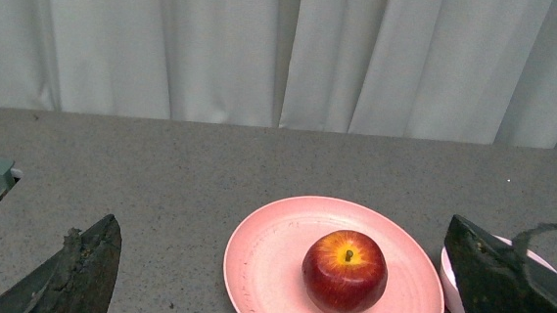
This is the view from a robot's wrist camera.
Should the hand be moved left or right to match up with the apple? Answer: Right, I think.
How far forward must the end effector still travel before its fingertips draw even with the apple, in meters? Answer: It's 0.180 m.
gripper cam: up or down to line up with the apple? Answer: Nudge it down.
